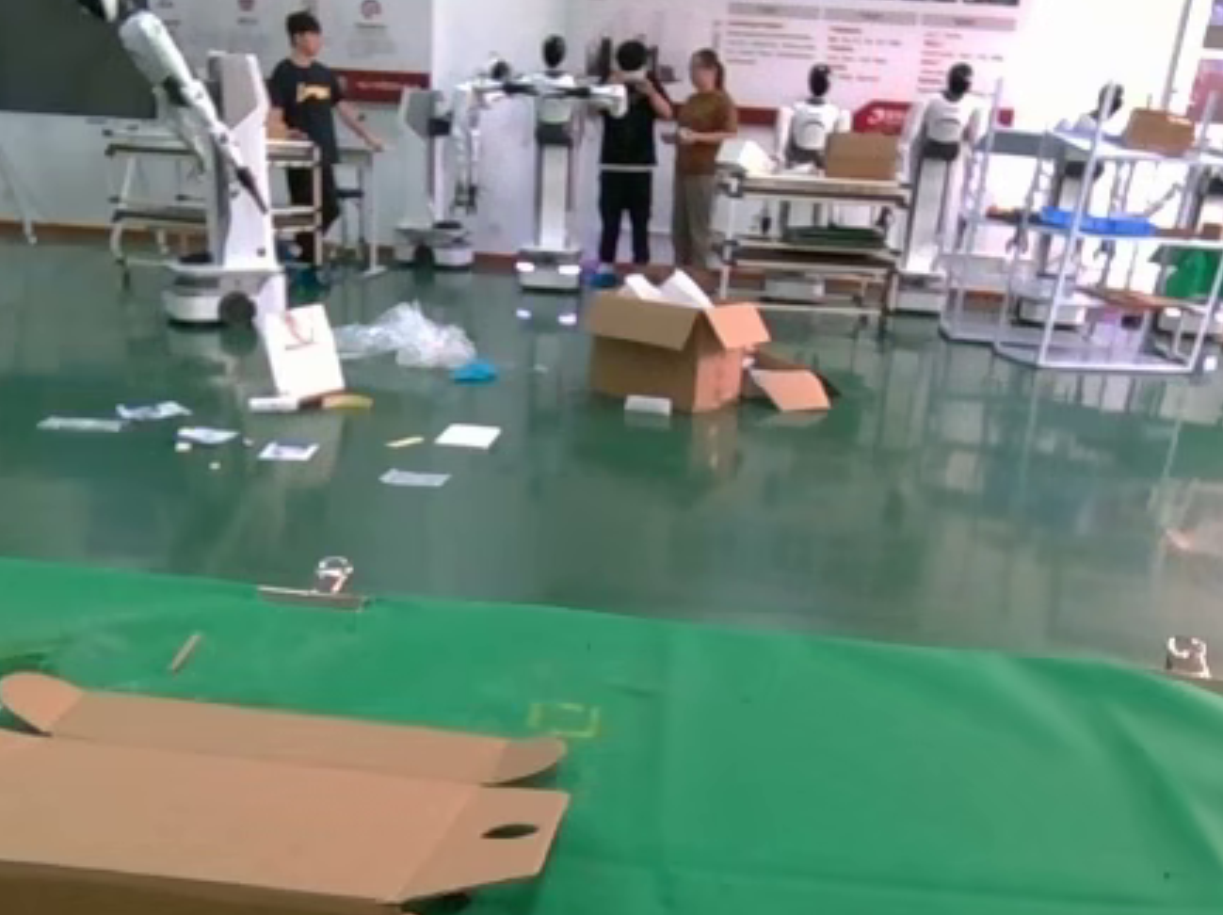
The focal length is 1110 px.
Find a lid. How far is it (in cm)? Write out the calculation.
Position in the image: (57, 710)
Opposite edges: (2, 700), (549, 768)
Span in the image = sqrt((549 - 2)**2 + (768 - 700)**2) = 551 px
Actual span ~ 29.9 cm
Depth = focal length * actual span / span in the image = 1110 * 29.9 / 551 = 60.2 cm
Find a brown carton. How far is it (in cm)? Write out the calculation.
Position in the image: (667, 351)
Opposite edges: (593, 347), (743, 361)
Span in the image = sqrt((743 - 593)**2 + (361 - 347)**2) = 151 px
Actual span ~ 58.3 cm
Depth = focal length * actual span / span in the image = 1110 * 58.3 / 151 = 428.6 cm
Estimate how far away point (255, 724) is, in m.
0.60
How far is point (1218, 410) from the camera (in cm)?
452.7
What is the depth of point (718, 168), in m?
5.29
